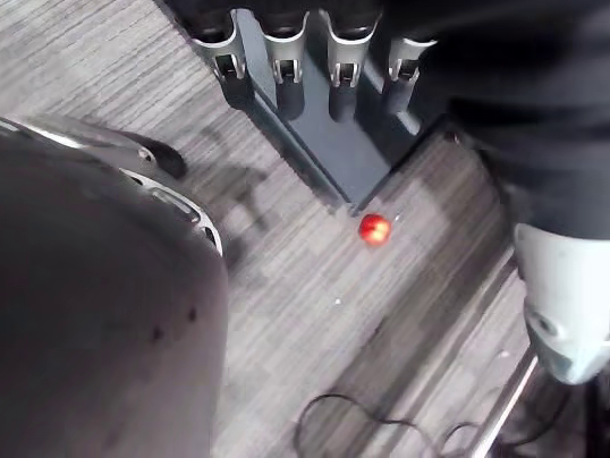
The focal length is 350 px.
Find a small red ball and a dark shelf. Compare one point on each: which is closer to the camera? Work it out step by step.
Small red ball: at (375, 229), depth ≈ 65.6 cm
Dark shelf: at (341, 159), depth ≈ 51.5 cm
Compare the depths: 51.5 < 65.6
Answer: dark shelf
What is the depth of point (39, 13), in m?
0.462
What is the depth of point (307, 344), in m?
0.652
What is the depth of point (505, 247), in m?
0.887
